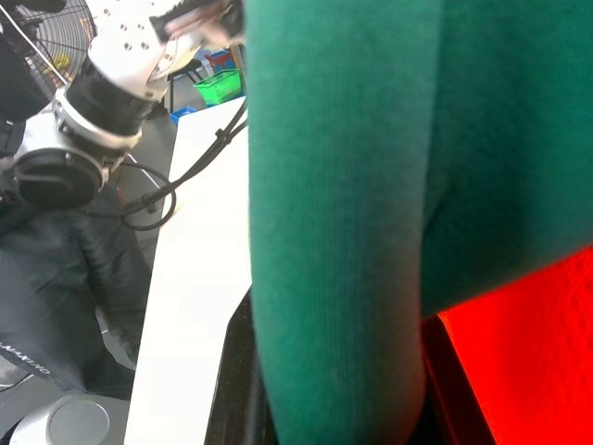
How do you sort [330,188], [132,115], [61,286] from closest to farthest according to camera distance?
[330,188]
[132,115]
[61,286]

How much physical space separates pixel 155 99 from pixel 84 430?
33.8 centimetres

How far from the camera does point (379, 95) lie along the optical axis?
0.04 metres

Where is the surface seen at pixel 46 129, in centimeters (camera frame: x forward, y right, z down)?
(26.4, -17.9, -6.8)

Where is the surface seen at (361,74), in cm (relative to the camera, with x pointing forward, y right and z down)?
(4.5, 0.9, -1.8)

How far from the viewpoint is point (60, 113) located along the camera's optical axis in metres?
0.26

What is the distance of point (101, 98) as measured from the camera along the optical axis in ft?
0.83

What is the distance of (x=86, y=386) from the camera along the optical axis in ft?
2.57

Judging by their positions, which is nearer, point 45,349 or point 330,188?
point 330,188

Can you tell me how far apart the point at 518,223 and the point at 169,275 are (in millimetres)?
340

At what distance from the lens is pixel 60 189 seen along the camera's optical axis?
27.8cm

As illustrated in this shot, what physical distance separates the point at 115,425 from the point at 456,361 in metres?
0.44

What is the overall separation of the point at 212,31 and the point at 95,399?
390mm

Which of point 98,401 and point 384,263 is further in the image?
point 98,401

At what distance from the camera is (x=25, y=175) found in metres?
0.27

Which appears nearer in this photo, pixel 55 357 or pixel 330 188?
pixel 330 188

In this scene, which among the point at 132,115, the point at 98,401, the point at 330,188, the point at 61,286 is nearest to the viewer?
the point at 330,188

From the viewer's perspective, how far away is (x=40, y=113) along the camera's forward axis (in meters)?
0.27

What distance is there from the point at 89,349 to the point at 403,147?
901mm

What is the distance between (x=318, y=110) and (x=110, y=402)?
467 millimetres

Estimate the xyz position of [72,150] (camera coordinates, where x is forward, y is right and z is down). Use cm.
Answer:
(26.8, -16.2, -5.3)

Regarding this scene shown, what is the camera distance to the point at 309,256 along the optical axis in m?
0.05

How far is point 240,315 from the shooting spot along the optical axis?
0.222 ft
